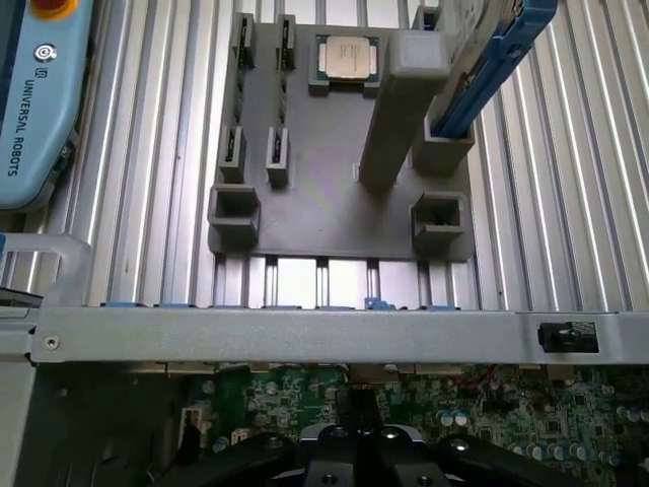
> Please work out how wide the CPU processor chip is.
5.1 centimeters
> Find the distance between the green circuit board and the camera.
26.5 centimeters
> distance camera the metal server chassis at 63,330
12.5 centimeters
